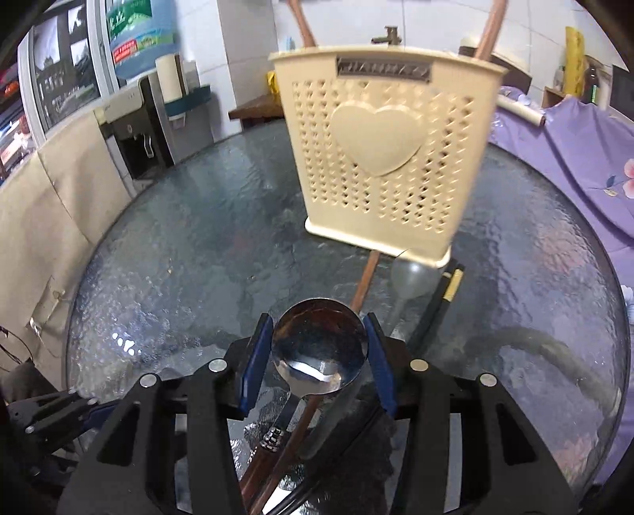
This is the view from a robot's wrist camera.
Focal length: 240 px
1. Give the 3D distance separating the black chopstick located at (443, 293) and the spot at pixel (222, 108). Give it in centimeters.
~99.7 cm.
2. Give the 3D distance separating the cream perforated utensil holder located at (384, 158) and the round steel spoon located at (317, 344). Give it in centimeters.
~11.7 cm.
3. Give the 3D distance separating the brown chopstick located at (366, 277) and the spot at pixel (255, 264). Give it in centimeters.
~9.5 cm.
4. Give the 3D distance separating the spot at pixel (411, 198) and the spot at pixel (457, 288). Give it in centimeters.
~8.2 cm.
5. Give the 3D distance separating the spot at pixel (216, 115) and the spot at pixel (481, 240). Give it in centimeters.
~101.7 cm.
6. For this image, determine the depth of the cream perforated utensil holder located at (384, 158). Give it in centimeters.
~14.2 cm.
7. How far back from the lens is the brown chopstick located at (366, 277) in centimeters?
~18.6 cm.
